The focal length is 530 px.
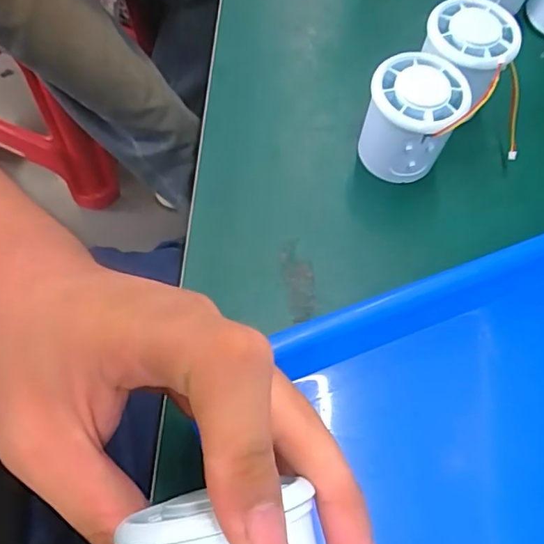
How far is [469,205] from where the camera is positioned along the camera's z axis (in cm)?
34.5

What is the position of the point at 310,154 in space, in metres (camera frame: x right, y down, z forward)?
(0.026, -0.078, 0.365)

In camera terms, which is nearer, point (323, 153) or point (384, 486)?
point (384, 486)

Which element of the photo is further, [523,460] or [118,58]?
[118,58]

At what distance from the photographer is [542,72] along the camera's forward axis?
1.347 feet

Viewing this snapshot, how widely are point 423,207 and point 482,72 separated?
0.085m

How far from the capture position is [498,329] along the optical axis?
0.291 meters

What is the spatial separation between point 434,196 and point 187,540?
28.3cm

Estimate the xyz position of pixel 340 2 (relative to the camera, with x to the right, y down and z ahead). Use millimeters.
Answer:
(54, -206, 425)

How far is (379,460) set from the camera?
271mm

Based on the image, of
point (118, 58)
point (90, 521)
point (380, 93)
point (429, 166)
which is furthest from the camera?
point (118, 58)

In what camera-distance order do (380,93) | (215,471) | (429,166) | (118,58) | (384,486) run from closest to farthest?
(215,471) → (384,486) → (380,93) → (429,166) → (118,58)

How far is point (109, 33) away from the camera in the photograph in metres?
0.789

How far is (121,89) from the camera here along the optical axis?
794 millimetres

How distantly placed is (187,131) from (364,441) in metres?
0.669

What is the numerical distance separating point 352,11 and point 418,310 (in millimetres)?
259

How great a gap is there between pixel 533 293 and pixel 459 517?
13.1cm

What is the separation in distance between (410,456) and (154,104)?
2.276 ft

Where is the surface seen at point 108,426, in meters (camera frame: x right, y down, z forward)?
(-0.053, 0.050, 0.168)

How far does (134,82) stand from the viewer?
31.49 inches

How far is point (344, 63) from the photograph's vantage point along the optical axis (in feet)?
1.312

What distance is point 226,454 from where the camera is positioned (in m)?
0.120

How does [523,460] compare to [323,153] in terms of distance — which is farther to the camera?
[323,153]
